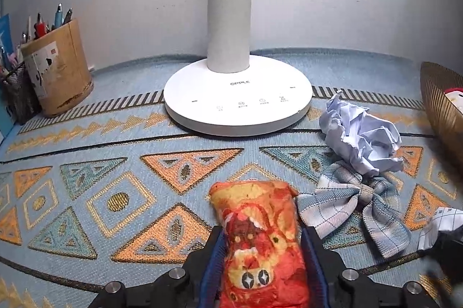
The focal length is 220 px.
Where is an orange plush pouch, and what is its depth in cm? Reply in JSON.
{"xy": [261, 252], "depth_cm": 10.0}
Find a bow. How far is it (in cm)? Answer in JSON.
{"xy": [358, 202], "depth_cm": 13.7}
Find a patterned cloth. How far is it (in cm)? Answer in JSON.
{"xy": [85, 194], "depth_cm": 13.5}
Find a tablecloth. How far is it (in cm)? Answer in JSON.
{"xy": [121, 194], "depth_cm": 13.8}
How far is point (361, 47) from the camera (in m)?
0.283
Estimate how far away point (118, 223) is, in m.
0.125
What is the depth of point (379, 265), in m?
0.120
